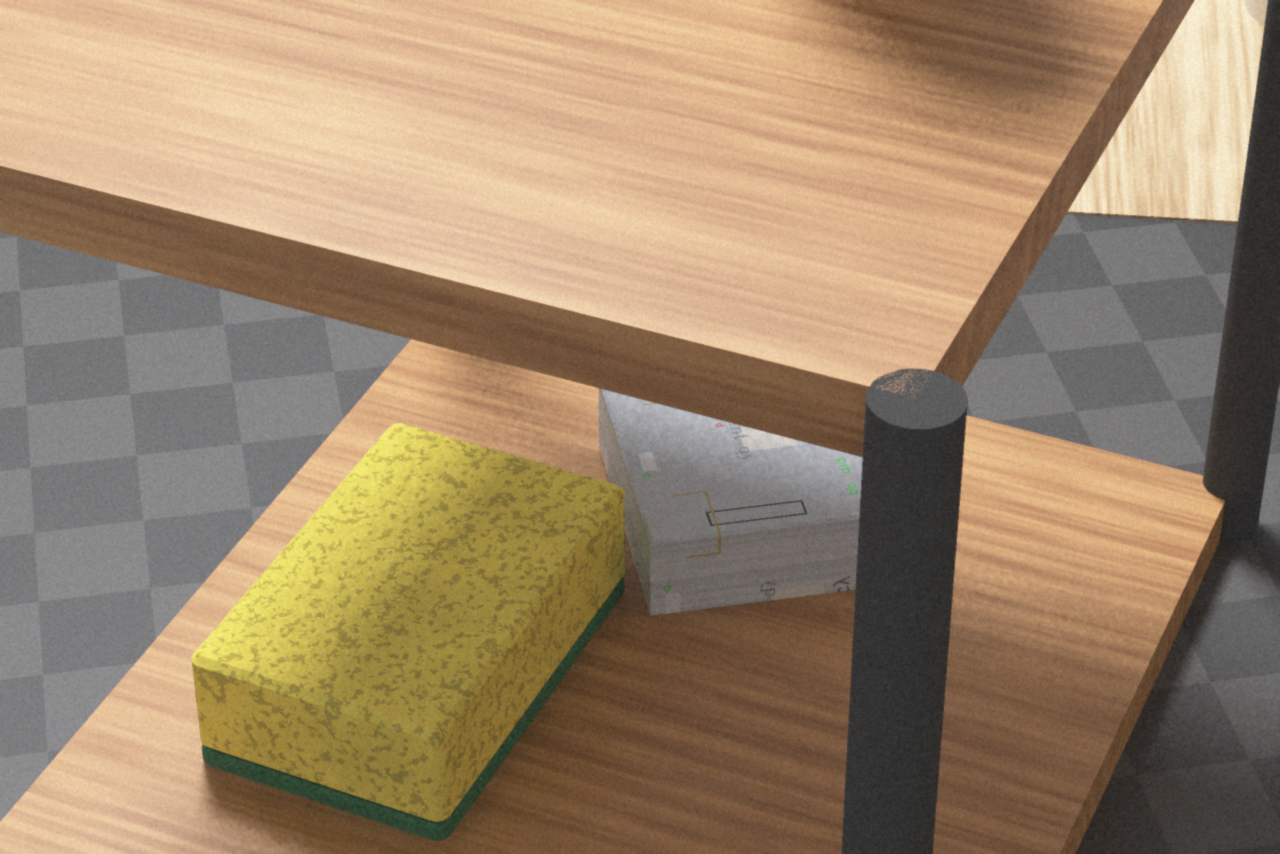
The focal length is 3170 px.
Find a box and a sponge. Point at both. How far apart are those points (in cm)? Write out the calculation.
Box: at (728, 508), depth ≈ 89.2 cm
Sponge: at (411, 630), depth ≈ 83.4 cm
Gap in the image plane ≈ 9.0 cm
Depth gap = 89.2 - 83.4 = 5.8 cm
Distance = √(gap in the image plane² + depth gap²) = √(9.0² + 5.8²) = 10.7 cm
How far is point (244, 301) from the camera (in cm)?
104.9
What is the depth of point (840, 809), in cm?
83.5
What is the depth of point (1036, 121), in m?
0.638
